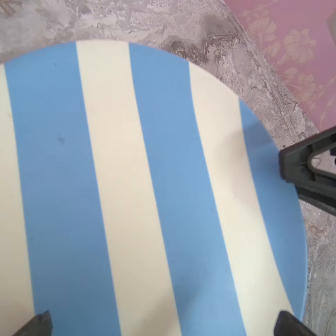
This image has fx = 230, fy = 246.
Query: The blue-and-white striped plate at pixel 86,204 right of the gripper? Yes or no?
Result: No
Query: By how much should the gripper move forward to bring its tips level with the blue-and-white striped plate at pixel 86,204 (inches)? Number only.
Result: 1.4
